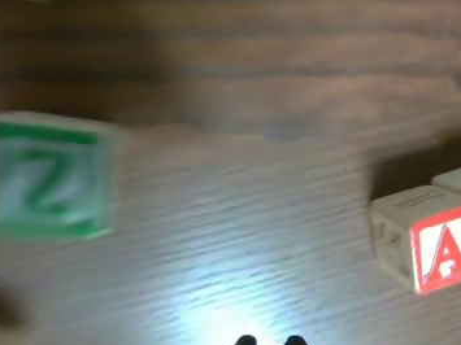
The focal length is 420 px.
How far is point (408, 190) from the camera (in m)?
0.174
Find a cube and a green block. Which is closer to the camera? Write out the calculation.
Cube: pixel (423, 218), depth: about 14.8 cm
Green block: pixel (46, 152), depth: about 10.8 cm
Comparison: 10.8 < 14.8
Closer: green block
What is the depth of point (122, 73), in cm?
13.5
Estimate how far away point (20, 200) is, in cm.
10.9
